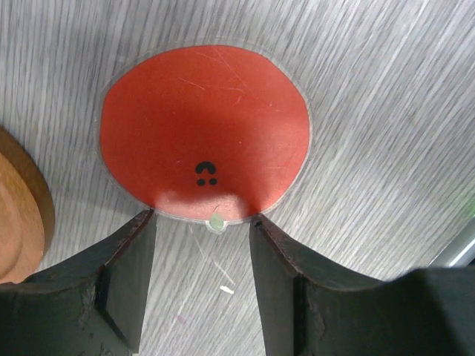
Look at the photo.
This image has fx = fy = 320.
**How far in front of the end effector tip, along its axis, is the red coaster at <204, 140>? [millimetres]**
Close to 13 mm.

